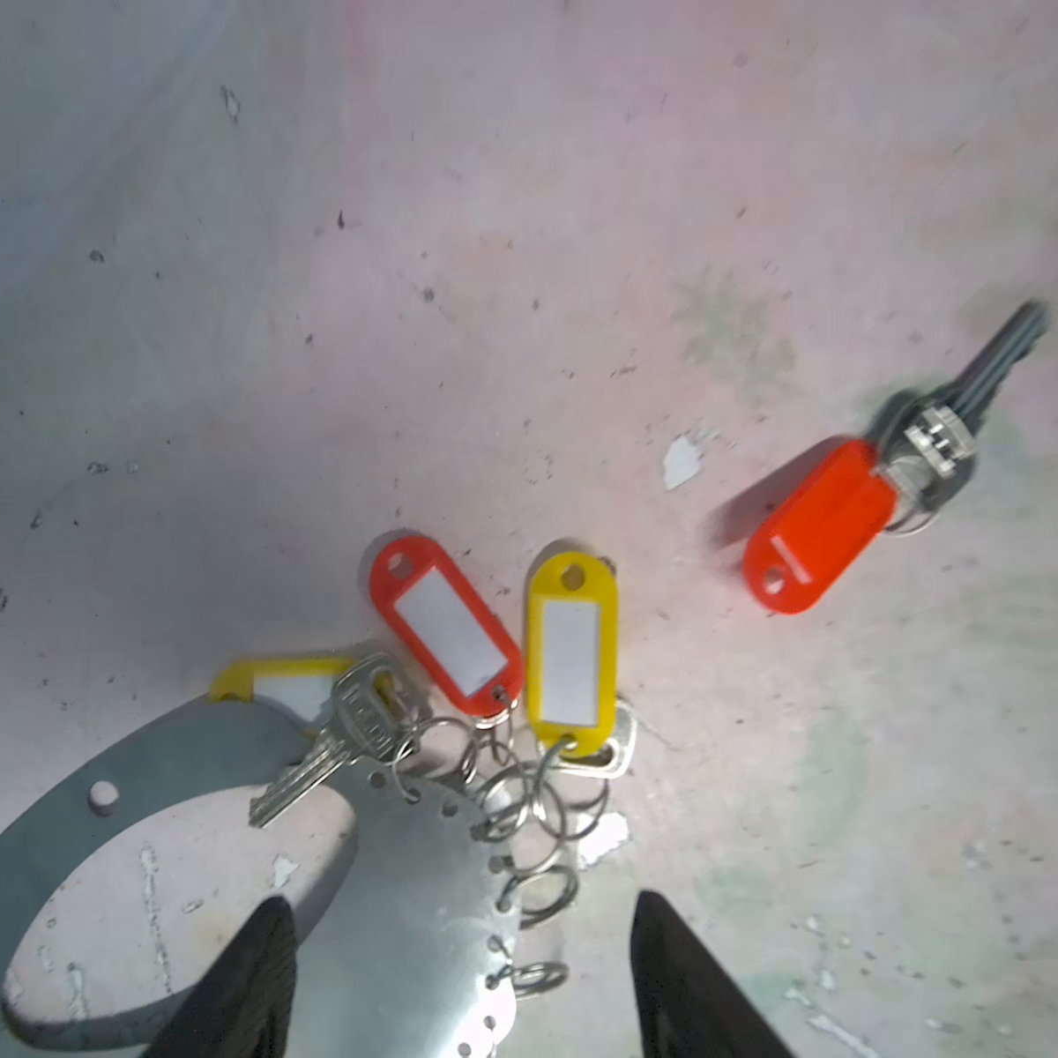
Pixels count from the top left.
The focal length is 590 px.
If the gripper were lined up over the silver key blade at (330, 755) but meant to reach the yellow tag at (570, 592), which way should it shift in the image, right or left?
Right

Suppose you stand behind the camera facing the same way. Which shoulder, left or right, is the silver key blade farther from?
Right

